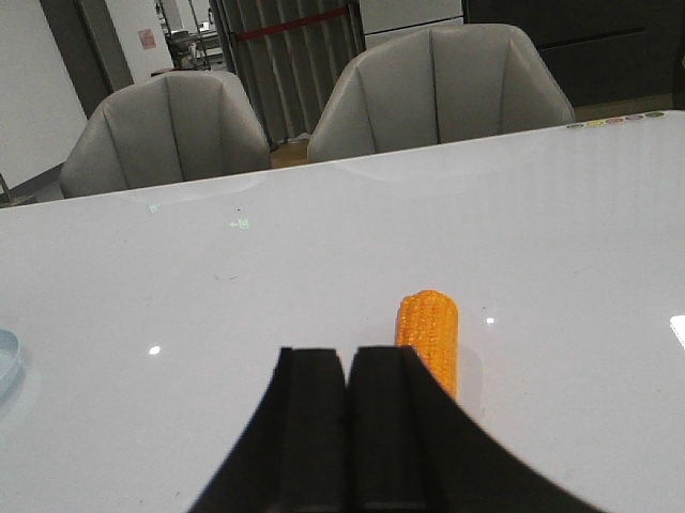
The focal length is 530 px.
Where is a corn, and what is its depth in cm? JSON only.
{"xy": [426, 314], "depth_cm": 38.5}
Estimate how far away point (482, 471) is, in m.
0.077
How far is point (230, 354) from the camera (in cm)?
45.5
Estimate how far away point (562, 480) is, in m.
0.292
